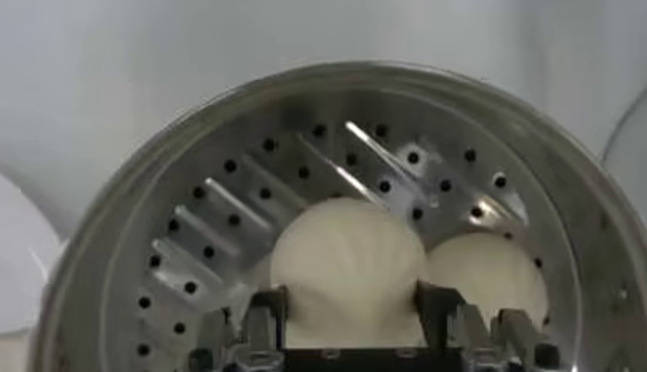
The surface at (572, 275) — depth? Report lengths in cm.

The depth is 31 centimeters.

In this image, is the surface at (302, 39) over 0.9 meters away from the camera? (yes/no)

no

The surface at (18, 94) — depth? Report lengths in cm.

42 centimeters or so.

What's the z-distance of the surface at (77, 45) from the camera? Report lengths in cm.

Its depth is about 42 centimeters.

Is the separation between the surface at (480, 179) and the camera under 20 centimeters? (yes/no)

no

